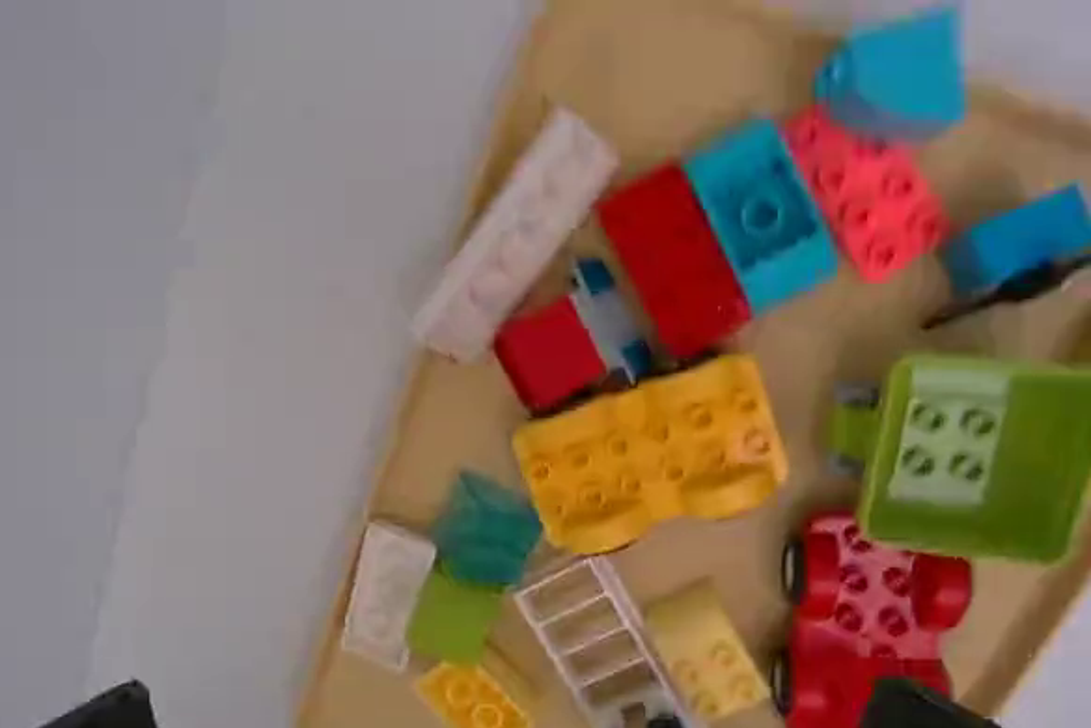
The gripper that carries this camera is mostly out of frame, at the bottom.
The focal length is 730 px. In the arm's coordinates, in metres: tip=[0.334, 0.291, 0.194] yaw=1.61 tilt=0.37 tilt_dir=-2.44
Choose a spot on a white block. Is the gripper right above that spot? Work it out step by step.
White block: pixel (517, 232)
Spot straight below the gripper: (630, 462)
Gap right in the image ≈ -0.044 m
Gap up in the image ≈ 0.087 m
Image right, in the arm's axes = (cos(yaw), sin(yaw)) = (cos(1.61), sin(1.61)) = (-0.039, 0.999)
Image up, in the arm's axes = (-sin(yaw), cos(yaw)) = (-0.999, -0.039)
Move = gap right × image right + gap up × image up = -0.044 × (-0.039, 0.999) + 0.087 × (-0.999, -0.039) = (-0.085, -0.047) m
New position = tip + move = (0.334, 0.291) + (-0.085, -0.047) = (0.249, 0.244) m
Distance to move = √((-0.085)² + (-0.047)²) = 0.097 m
Lined up (within 0.02 m)? 0.097 ≥ 0.02, so no
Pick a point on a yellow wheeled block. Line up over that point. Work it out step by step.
Yellow wheeled block: pixel (653, 454)
Spot straight below the gripper: (630, 462)
Gap right in the image ≈ 0.009 m
Gap up in the image ≈ 0.004 m
Image right, in the arm's axes = (cos(yaw), sin(yaw)) = (cos(1.61), sin(1.61)) = (-0.039, 0.999)
Image up, in the arm's axes = (-sin(yaw), cos(yaw)) = (-0.999, -0.039)
Move = gap right × image right + gap up × image up = 0.009 × (-0.039, 0.999) + 0.004 × (-0.999, -0.039) = (-0.004, 0.009) m
New position = tip + move = (0.334, 0.291) + (-0.004, 0.009) = (0.330, 0.300) m
Distance to move = √((-0.004)² + 0.009²) = 0.010 m
Already lined up (within 0.02 m)? 0.010 < 0.02, so yes
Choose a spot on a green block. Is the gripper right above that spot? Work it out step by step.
Green block: pixel (454, 618)
Spot straight below the gripper: (630, 462)
Gap right in the image ≈ -0.074 m
Gap up in the image ≈ -0.070 m
Image right, in the arm's axes = (cos(yaw), sin(yaw)) = (cos(1.61), sin(1.61)) = (-0.039, 0.999)
Image up, in the arm's axes = (-sin(yaw), cos(yaw)) = (-0.999, -0.039)
Move = gap right × image right + gap up × image up = -0.074 × (-0.039, 0.999) + (-0.070) × (-0.999, -0.039) = (0.073, -0.071) m
New position = tip + move = (0.334, 0.291) + (0.073, -0.071) = (0.407, 0.220) m
Distance to move = √(0.073² + (-0.071)²) = 0.102 m
Lined up (within 0.02 m)? 0.102 ≥ 0.02, so no
